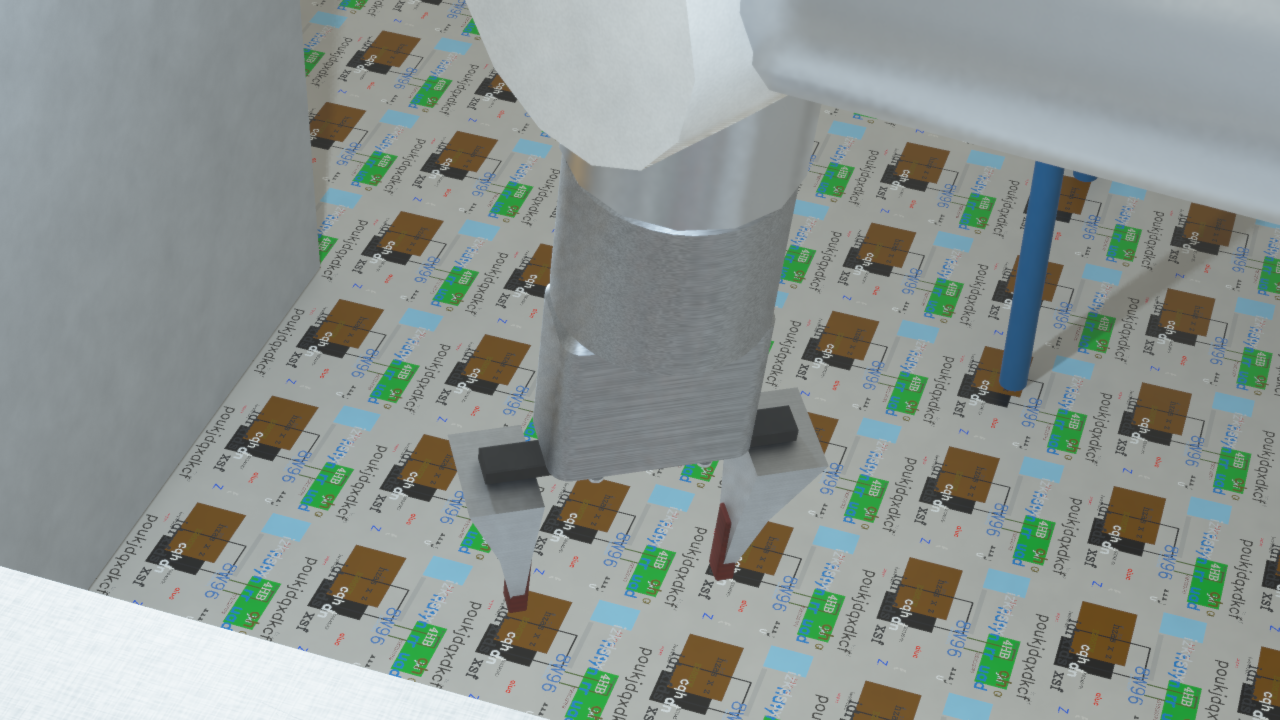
Prompt: distance from camera to the spot at [793, 284]? Measure in m. Answer in JSON.
Response: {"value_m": 2.52}

Prompt: Estimate depth: the spot at [388, 399]. Measure in m. Answer in JSON.
Response: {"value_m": 2.36}

Prompt: If I drew a straight line from the spot at [196, 637] to the spot at [379, 467], how long would it be? Measure in m. Answer in JSON.
Response: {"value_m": 1.04}

Prompt: Verify: the spot at [974, 151] has smaller depth from the camera than the spot at [602, 576]. Answer in JSON.
Response: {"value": false}

